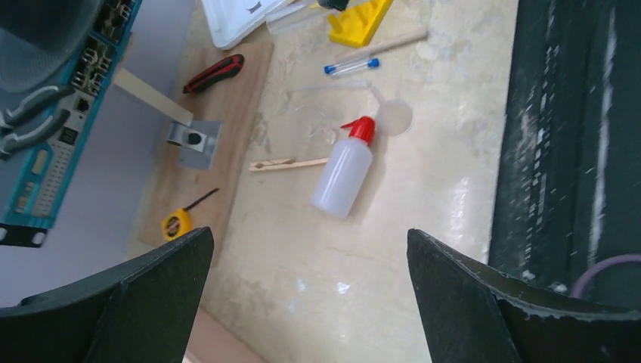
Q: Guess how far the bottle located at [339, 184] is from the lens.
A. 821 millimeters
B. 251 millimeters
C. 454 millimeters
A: C
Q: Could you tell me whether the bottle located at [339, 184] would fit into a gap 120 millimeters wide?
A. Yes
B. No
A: A
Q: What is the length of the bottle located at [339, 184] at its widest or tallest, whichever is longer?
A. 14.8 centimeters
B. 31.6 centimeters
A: A
